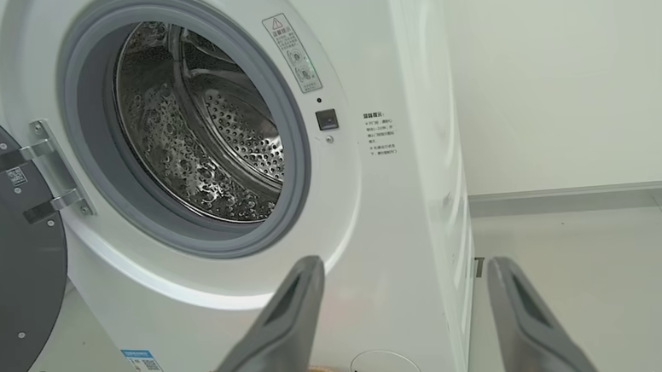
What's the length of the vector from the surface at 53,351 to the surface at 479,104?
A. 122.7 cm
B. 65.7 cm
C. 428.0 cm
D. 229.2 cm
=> A
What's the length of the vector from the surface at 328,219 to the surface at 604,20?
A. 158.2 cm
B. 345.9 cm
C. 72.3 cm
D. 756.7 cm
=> C
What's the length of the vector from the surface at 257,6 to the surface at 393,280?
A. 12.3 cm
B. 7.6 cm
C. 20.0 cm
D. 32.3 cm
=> D
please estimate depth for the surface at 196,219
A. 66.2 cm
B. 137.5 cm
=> A
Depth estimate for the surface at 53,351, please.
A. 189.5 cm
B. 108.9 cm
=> B
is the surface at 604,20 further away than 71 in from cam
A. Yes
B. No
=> B
